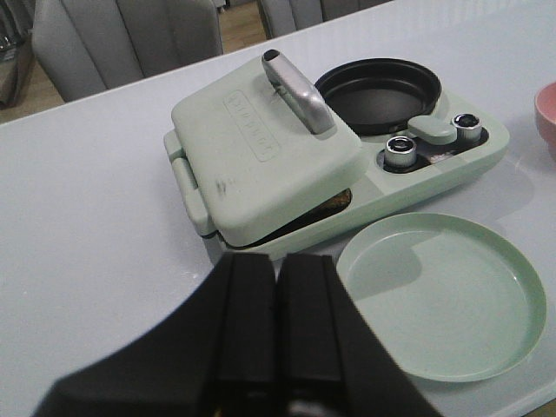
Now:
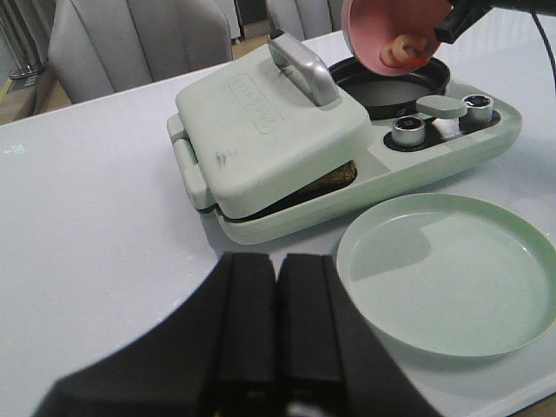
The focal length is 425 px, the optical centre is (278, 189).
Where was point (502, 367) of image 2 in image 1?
[485, 387]
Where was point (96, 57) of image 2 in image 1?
[81, 44]
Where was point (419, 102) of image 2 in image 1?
[410, 122]
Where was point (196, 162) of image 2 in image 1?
[196, 187]
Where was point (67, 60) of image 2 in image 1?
[52, 49]
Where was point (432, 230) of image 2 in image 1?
[422, 249]
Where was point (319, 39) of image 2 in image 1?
[310, 30]
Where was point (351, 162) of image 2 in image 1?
[346, 190]
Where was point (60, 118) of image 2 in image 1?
[51, 119]
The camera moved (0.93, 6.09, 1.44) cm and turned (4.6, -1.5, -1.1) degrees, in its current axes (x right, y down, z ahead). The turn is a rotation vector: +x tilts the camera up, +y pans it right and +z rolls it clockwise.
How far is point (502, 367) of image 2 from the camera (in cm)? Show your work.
In image 1: (485, 387)
Lens distortion: small
Corrected for the turn = (485, 387) rotated by (-4.6, 1.5, 1.1) degrees = (504, 438)
Shift in y = 438 − 367 = 71 px
Pixels from centre = 438 − 189 = 249 px
Depth = (focal length × move down − pixels from centre × move ahead) / shift = (425 × 6.09 − 249 × 1.44) / 71 = (2588.25 − 358.56) / 71 = 2229.69 / 71 = 31.4 cm
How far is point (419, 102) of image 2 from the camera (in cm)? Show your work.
In image 1: (410, 122)
Lens distortion: small
Corrected for the turn = (410, 122) rotated by (-4.6, 1.5, 1.1) degrees = (422, 159)
Shift in y = 159 − 102 = 57 px
Pixels from centre = 159 − 189 = -30 px
Depth = (focal length × move down − pixels from centre × move ahead) / shift = (425 × 6.09 − (-30) × 1.44) / 57 = (2588.25 − (-43.2)) / 57 = 2631.45 / 57 = 46.2 cm
